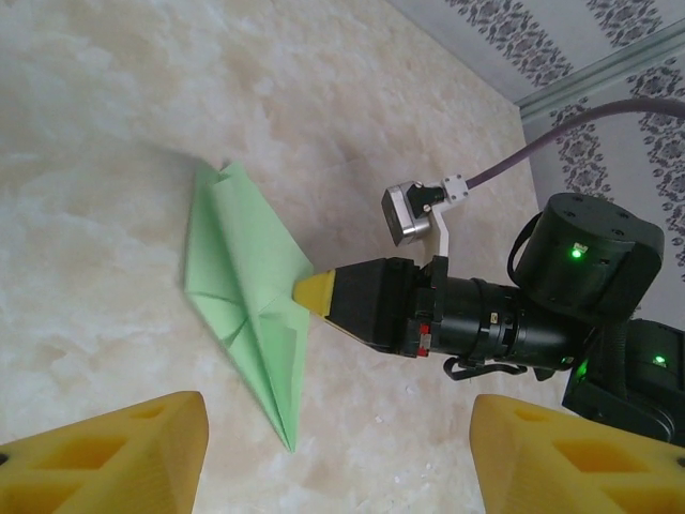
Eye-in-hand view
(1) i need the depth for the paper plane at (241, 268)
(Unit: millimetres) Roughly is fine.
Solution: 301
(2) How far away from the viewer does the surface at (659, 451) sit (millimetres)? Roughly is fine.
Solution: 66
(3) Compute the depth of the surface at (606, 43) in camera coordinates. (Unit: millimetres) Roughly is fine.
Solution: 712
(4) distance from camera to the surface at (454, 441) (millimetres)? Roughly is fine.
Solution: 435
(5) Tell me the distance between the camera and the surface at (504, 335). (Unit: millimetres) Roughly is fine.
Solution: 283
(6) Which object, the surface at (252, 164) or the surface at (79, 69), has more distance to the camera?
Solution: surface at (252, 164)
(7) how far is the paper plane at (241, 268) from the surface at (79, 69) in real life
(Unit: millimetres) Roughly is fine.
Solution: 160
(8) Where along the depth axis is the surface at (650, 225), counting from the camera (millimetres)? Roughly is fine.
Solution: 253
